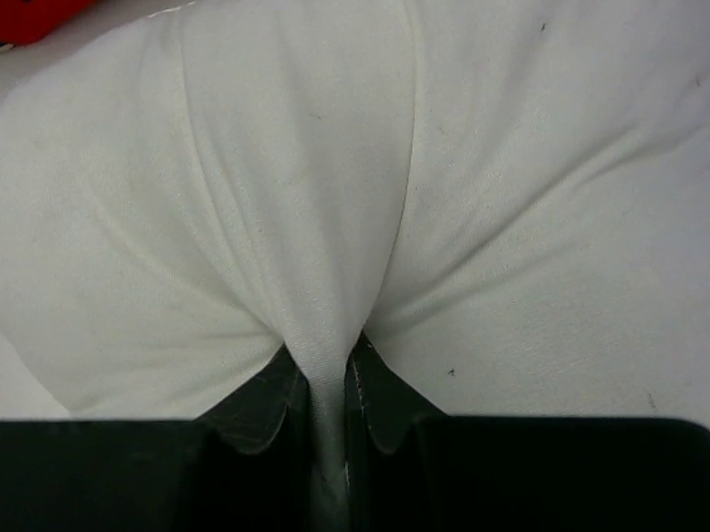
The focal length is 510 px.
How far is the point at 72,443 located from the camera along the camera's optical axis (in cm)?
3.2

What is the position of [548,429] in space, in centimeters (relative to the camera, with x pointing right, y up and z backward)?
(1.3, -1.1, -3.4)

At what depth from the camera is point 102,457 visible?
0.031 meters

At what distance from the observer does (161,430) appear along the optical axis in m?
0.036

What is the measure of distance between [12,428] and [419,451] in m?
0.029

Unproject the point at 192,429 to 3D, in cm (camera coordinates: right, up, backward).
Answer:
(-1.3, -1.3, -3.9)

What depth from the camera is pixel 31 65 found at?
1.099 feet

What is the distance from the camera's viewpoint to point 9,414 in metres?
0.317

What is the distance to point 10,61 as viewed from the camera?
33.7cm

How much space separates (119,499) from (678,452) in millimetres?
35

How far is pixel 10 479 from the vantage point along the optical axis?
3.0 centimetres

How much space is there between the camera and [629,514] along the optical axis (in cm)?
3.0

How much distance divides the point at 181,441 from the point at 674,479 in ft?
0.109

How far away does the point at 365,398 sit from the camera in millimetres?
89

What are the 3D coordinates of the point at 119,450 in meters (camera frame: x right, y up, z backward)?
(-0.015, -0.012, -0.032)
